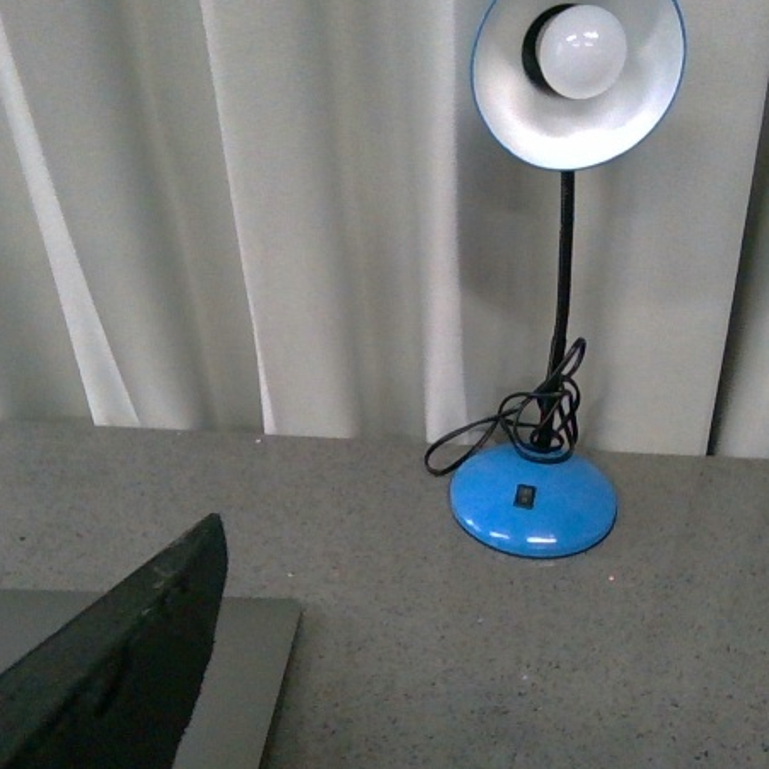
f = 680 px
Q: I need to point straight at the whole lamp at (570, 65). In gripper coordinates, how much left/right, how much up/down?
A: Shift 6.4 cm right and 3.4 cm up.
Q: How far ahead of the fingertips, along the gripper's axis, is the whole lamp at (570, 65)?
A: Approximately 33.1 cm.
